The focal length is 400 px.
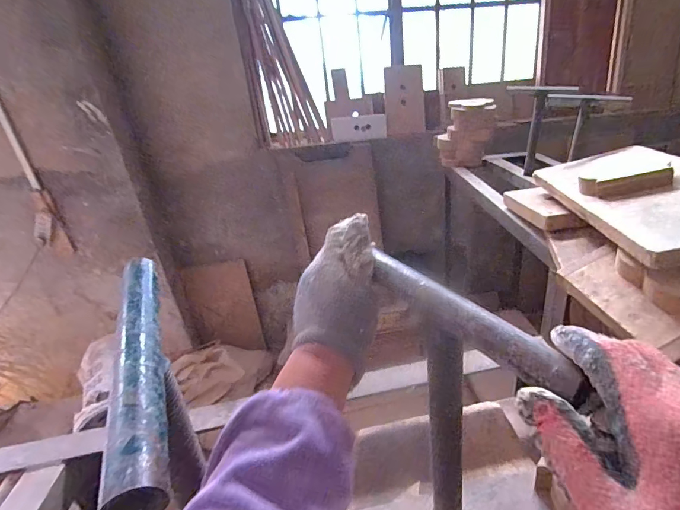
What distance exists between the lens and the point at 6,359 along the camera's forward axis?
5.733 feet

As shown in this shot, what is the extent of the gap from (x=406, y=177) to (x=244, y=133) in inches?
28.38

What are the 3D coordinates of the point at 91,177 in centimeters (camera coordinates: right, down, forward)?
(-92.0, -29.1, 160.2)

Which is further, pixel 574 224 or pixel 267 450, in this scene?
pixel 574 224

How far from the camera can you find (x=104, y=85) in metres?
1.523

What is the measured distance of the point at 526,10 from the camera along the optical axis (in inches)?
63.91

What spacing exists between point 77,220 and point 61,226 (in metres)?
0.057

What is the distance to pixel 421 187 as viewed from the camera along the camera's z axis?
5.776 ft

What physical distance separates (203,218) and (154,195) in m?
0.205

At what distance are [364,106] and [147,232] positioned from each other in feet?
3.495

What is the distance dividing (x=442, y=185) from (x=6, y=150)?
67.07 inches

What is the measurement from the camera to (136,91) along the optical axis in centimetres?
158.1

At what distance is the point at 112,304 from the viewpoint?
6.112 ft

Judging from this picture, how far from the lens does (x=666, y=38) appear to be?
5.460 ft

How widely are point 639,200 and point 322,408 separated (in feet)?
2.339

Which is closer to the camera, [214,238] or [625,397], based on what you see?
[625,397]

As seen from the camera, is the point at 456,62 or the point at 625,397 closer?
the point at 625,397

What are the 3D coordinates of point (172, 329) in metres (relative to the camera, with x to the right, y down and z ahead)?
(-0.772, 0.346, 1.956)

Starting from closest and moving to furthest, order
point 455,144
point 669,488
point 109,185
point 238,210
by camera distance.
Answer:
point 669,488 < point 455,144 < point 109,185 < point 238,210

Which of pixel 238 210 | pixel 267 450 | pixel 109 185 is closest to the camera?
pixel 267 450

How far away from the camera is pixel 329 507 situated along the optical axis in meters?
0.247

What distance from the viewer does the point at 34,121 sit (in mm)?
1534

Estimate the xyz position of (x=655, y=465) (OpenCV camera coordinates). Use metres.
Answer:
(0.127, 0.084, 0.148)
